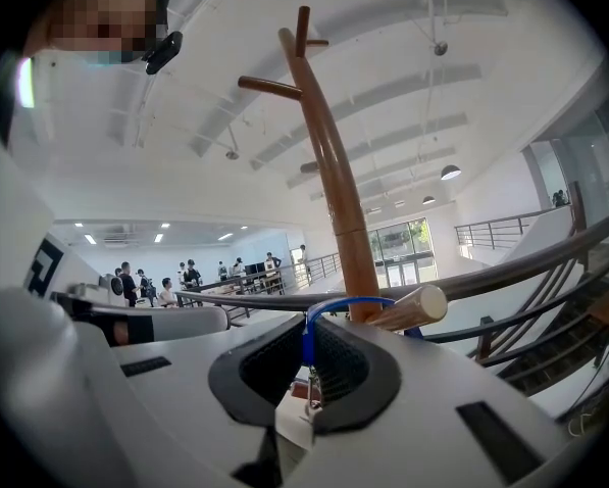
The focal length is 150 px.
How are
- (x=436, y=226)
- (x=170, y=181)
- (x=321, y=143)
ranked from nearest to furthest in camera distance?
(x=321, y=143), (x=170, y=181), (x=436, y=226)

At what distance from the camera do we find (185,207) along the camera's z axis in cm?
279.1

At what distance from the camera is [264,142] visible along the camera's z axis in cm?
298.9

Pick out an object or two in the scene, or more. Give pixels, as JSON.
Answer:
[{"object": "peg", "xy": [415, 308]}]

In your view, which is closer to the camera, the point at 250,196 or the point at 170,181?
the point at 170,181

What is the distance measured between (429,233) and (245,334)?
6592 mm

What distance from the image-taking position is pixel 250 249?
4935mm

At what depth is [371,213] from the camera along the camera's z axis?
6.05 meters

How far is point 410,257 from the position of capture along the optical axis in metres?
5.21

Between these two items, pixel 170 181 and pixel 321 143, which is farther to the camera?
pixel 170 181

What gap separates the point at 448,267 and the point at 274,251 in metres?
6.32

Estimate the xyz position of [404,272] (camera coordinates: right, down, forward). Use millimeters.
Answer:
(3956, 1130, 5405)

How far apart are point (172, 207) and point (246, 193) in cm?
186.0

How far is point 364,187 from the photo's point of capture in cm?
541.8

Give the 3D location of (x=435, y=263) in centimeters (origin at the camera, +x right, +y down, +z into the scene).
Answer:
(481.9, 75.7, 463.0)

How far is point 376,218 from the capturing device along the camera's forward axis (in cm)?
595.1

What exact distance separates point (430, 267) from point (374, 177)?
3964 mm

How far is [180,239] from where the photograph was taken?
12.867 feet
